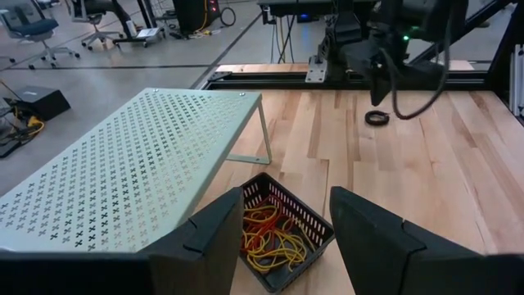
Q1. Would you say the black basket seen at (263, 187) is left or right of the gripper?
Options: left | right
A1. left

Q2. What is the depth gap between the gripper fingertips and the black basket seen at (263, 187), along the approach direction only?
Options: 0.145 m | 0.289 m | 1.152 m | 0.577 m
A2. 0.289 m

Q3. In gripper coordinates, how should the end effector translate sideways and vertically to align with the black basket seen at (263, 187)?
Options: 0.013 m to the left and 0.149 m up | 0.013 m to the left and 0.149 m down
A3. 0.013 m to the left and 0.149 m down

